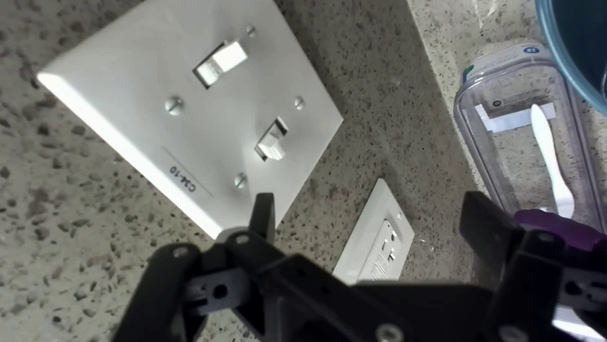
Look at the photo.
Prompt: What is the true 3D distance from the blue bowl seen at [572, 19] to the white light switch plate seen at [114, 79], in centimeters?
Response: About 21.3 centimeters.

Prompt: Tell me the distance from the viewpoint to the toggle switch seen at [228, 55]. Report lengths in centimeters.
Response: Somewhere near 15.5 centimeters.

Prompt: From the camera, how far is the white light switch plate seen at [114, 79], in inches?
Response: The depth is 5.0 inches.

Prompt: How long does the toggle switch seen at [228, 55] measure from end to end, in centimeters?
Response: Best guess, 2.4 centimeters.

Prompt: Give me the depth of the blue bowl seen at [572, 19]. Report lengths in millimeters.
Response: I'd say 175 millimeters.

